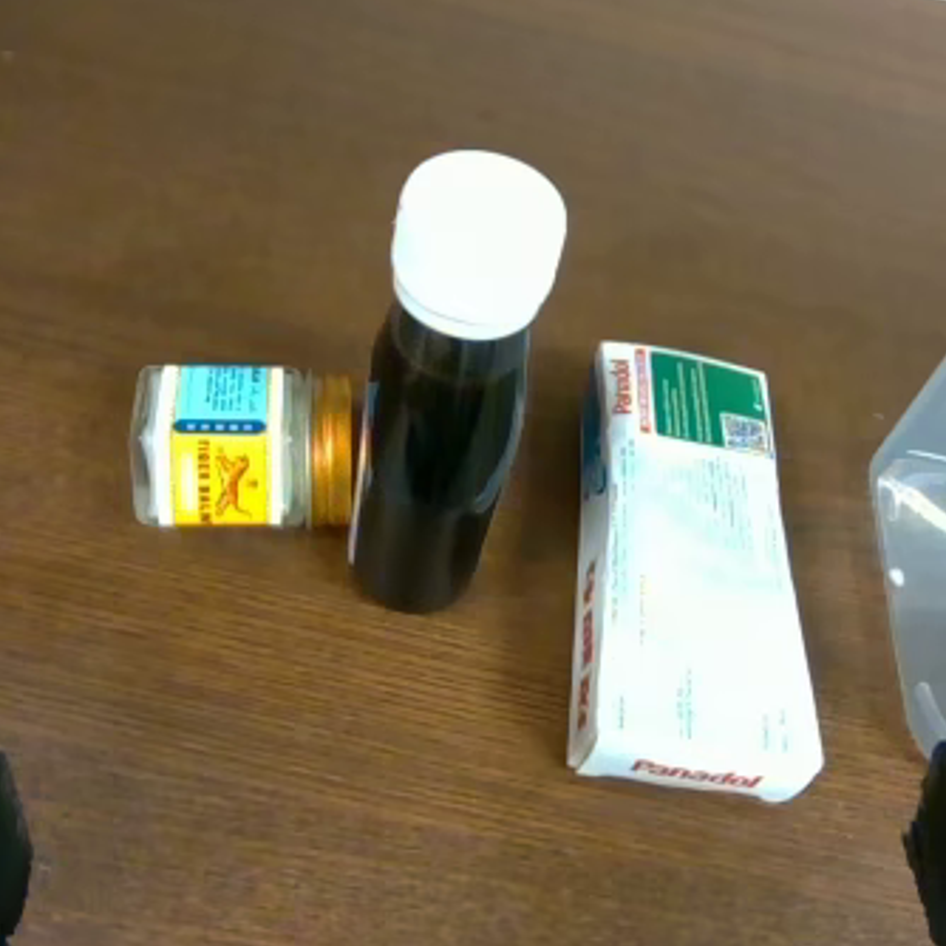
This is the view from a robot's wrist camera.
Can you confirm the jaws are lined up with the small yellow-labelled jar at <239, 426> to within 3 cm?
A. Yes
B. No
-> B
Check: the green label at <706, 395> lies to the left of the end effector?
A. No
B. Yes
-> A
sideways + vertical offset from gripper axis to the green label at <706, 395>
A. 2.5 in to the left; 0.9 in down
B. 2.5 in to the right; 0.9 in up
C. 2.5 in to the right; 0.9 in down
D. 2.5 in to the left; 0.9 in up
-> C
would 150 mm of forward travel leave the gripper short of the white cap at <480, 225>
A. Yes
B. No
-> B
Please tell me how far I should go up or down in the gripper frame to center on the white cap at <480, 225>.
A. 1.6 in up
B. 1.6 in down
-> A
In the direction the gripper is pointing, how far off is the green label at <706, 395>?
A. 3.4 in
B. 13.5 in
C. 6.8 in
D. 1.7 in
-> C
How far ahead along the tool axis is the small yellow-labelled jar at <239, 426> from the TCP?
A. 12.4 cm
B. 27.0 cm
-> A
